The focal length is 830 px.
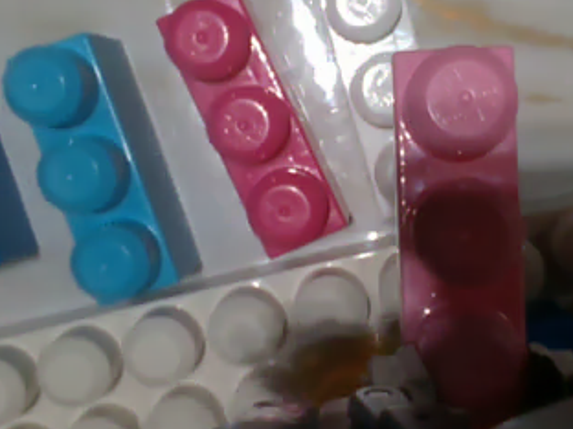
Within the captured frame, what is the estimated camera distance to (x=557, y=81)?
314 mm

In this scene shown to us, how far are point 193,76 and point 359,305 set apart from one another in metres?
0.098

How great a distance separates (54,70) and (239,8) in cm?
6.5

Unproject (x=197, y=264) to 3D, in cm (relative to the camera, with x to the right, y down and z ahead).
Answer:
(-3.5, 2.0, 32.8)

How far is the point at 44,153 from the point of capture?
28.1 centimetres

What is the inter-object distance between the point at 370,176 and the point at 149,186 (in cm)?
8.5

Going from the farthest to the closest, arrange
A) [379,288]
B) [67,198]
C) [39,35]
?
[39,35] → [379,288] → [67,198]

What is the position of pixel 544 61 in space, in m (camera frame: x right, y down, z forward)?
(0.099, -0.059, 0.314)

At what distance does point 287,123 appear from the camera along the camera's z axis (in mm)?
278

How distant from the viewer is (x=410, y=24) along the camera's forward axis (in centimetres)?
29.9

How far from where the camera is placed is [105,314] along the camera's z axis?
321mm

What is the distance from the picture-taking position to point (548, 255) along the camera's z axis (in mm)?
291

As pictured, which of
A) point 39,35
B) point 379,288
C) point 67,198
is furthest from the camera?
point 39,35

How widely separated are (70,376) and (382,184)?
133 mm

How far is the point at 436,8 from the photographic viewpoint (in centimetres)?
31.5

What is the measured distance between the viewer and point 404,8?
297mm

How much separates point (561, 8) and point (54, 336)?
0.229 meters

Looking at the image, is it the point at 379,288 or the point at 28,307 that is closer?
the point at 379,288

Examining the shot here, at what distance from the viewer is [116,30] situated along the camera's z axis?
328 mm

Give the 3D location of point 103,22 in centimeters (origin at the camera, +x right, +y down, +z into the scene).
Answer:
(-7.2, -7.5, 32.8)

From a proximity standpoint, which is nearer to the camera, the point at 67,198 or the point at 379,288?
the point at 67,198

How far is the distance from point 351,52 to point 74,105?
9.9 cm

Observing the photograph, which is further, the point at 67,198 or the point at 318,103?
the point at 318,103
